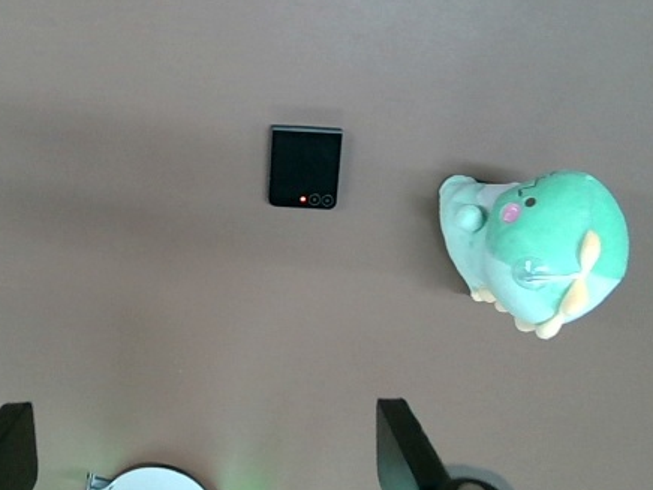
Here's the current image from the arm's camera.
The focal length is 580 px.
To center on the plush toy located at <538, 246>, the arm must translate right.
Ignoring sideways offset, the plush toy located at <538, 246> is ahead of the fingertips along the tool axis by 269 mm.
